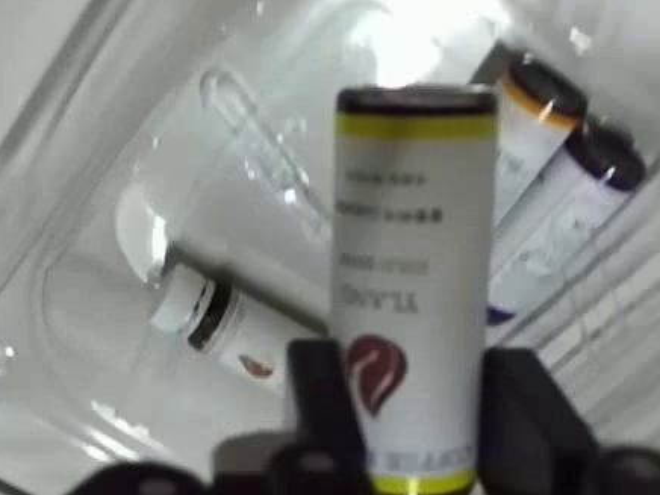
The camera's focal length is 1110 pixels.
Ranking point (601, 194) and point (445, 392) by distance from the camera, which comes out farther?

point (601, 194)

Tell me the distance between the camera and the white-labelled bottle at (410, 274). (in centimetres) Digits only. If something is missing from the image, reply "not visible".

15.9

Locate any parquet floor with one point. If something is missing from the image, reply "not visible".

not visible

